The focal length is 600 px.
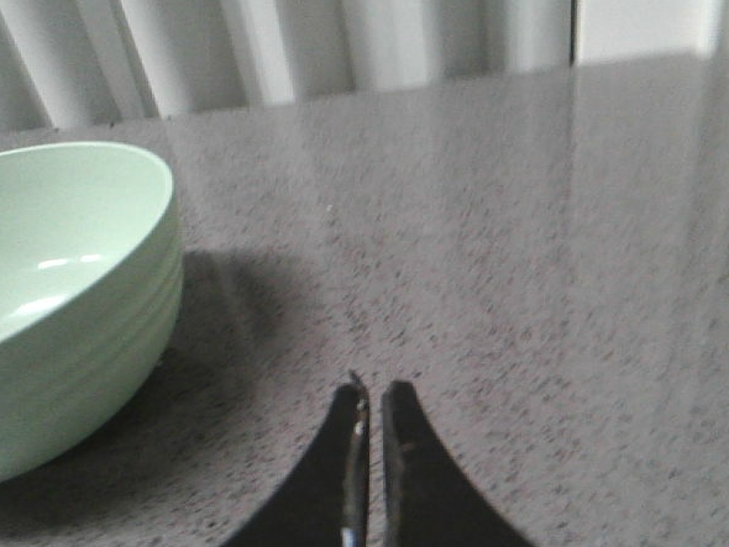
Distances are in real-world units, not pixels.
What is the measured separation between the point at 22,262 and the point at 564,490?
0.303 metres

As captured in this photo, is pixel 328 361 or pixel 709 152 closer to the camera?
pixel 328 361

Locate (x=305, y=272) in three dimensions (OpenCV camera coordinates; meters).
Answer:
(-0.035, -0.001, 0.363)

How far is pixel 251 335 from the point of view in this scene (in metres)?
0.321

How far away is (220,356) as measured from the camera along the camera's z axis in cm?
31.1

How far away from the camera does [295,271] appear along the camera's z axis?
0.366m

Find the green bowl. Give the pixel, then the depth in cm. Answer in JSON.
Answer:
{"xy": [56, 287], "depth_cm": 34.3}

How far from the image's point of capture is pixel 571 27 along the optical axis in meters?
0.591

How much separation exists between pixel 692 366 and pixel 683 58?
16.35 inches

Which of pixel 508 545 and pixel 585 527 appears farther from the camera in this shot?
pixel 585 527

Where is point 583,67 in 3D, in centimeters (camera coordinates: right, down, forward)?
(21.1, -19.8, 58.1)

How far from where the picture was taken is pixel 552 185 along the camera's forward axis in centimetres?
40.2

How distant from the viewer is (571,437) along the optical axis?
239 millimetres

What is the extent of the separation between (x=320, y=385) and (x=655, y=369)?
146mm

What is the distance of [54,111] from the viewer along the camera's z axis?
664 mm

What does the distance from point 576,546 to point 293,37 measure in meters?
0.535

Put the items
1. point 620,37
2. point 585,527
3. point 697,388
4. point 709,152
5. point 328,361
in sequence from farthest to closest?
point 620,37, point 709,152, point 328,361, point 697,388, point 585,527

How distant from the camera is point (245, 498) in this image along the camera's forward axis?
0.239 m
